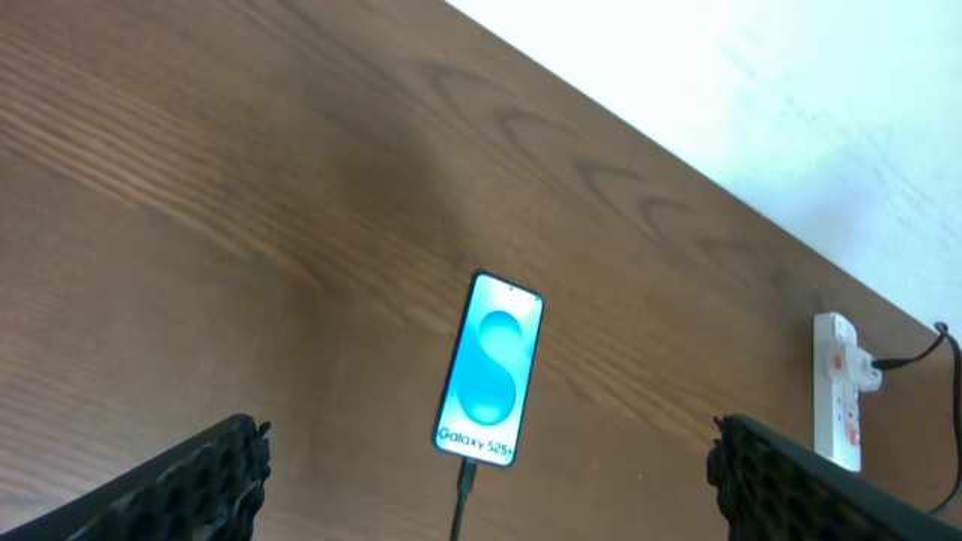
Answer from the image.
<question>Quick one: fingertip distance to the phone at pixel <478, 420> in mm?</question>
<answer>321</answer>
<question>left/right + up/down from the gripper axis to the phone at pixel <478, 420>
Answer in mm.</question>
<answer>left by 5 and down by 216</answer>
